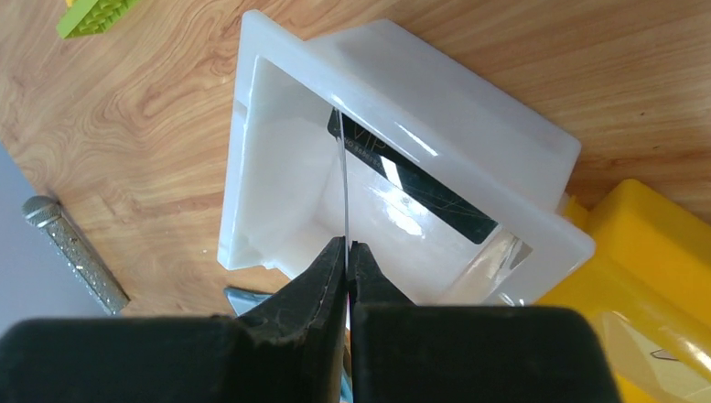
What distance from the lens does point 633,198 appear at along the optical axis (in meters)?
0.134

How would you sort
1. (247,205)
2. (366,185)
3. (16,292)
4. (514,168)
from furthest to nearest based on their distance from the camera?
(16,292), (366,185), (247,205), (514,168)

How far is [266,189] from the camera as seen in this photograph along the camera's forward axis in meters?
0.191

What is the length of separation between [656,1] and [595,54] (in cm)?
2.2

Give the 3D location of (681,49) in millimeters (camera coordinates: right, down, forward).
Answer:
(106, -50, 124)

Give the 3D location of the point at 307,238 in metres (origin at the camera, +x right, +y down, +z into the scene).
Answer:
(-0.031, 0.024, 0.261)

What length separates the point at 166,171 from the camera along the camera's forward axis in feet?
1.251

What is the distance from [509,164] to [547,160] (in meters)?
0.022

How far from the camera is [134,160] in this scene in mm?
412

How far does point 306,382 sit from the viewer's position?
5.6cm

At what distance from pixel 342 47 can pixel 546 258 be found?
10.1 centimetres

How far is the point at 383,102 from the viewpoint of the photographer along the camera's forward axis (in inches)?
4.24

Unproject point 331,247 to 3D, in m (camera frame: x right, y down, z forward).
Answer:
(-0.008, 0.015, 0.129)

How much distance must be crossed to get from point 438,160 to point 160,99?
0.967 feet

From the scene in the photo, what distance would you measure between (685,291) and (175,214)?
0.422 metres

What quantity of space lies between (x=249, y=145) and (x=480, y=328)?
0.139 m

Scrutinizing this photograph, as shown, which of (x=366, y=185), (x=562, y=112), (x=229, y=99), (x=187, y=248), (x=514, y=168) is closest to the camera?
(x=514, y=168)

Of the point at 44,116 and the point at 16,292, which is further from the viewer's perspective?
the point at 16,292

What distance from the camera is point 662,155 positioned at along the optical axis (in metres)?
0.140

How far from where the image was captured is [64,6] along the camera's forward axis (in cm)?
34.3

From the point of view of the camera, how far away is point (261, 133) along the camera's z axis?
0.519ft

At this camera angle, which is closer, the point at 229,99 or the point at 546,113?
the point at 546,113

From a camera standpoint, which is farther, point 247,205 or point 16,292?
point 16,292
